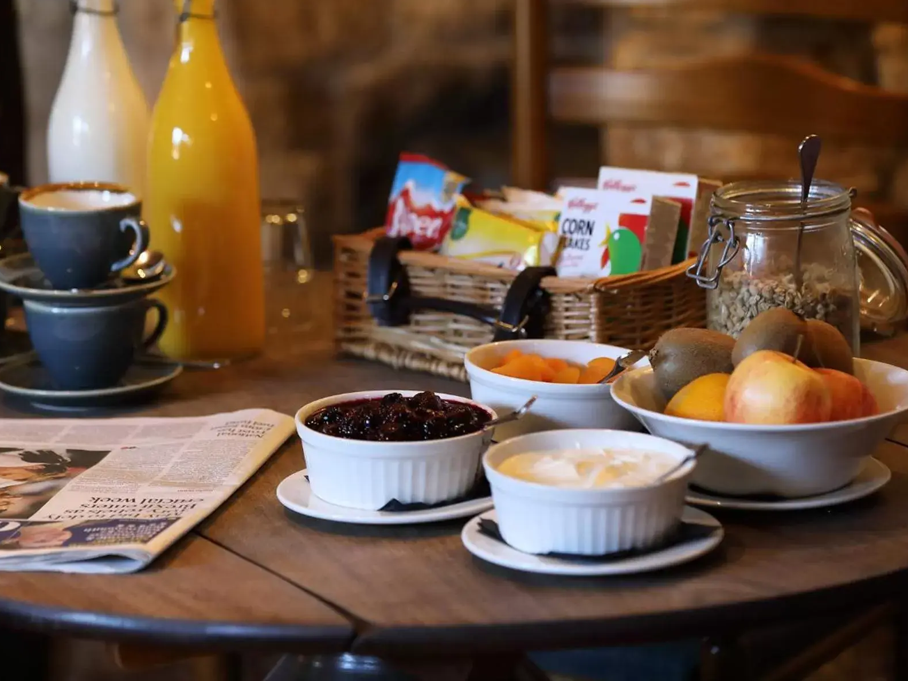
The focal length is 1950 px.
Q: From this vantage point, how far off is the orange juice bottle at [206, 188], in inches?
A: 60.2 inches
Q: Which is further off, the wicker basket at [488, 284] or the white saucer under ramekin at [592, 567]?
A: the wicker basket
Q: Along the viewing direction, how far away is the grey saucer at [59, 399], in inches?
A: 56.1 inches
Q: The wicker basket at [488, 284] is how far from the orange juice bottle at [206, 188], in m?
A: 0.242 meters
